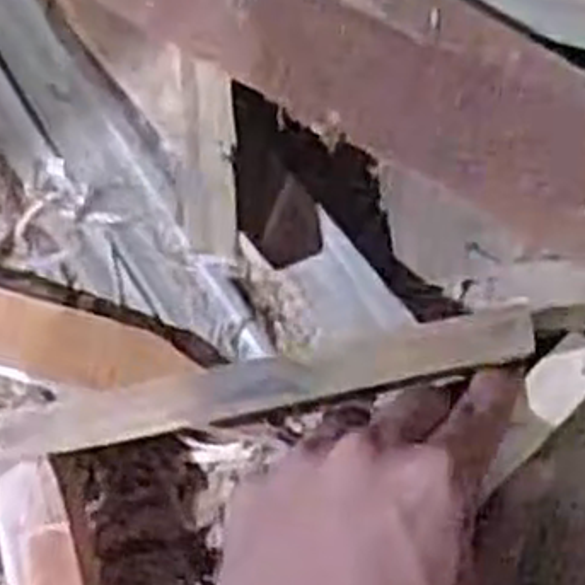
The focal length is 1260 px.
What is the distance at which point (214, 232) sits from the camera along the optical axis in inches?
17.46

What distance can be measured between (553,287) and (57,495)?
194mm

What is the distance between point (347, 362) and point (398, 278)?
0.06m

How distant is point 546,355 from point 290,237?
10.4cm

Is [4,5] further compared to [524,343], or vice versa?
[4,5]

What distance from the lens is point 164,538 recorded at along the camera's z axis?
0.47 meters

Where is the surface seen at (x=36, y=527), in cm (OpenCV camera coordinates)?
(-8.7, 8.0, 43.2)

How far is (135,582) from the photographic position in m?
0.46

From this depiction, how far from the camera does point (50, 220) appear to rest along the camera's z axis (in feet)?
1.66

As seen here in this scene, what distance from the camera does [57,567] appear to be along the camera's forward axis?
430mm

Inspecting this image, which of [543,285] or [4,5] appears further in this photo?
[4,5]

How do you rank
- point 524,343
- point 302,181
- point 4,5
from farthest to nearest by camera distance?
point 4,5 > point 302,181 > point 524,343

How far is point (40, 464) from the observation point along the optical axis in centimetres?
43.4

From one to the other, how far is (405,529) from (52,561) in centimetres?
13.0

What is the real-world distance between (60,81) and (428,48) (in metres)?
0.16

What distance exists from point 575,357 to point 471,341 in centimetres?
4.4

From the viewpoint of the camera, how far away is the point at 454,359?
0.43m

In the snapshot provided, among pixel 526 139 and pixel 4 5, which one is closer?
pixel 526 139

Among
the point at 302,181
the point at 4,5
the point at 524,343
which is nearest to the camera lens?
the point at 524,343

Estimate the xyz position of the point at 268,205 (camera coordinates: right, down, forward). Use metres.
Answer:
(-0.009, -0.032, 0.468)

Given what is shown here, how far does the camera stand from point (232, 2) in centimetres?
44.3

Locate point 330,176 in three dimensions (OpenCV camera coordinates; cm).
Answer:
(1.4, -4.3, 47.0)

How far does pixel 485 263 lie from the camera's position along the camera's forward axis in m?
0.48
